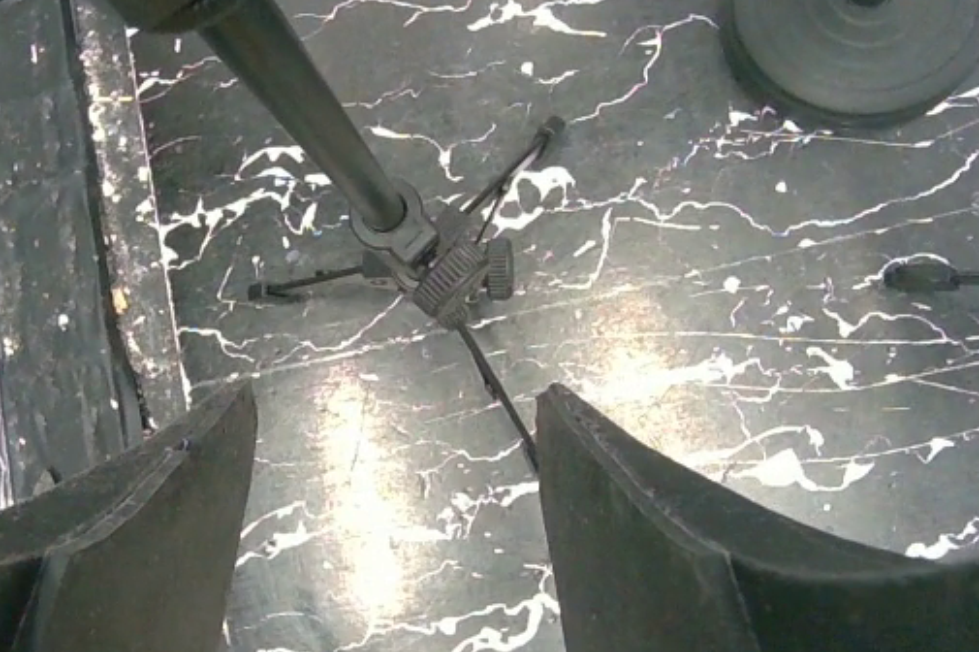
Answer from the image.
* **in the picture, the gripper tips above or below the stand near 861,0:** below
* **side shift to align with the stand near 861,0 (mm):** 196 right
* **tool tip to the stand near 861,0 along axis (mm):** 222
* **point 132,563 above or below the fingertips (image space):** below
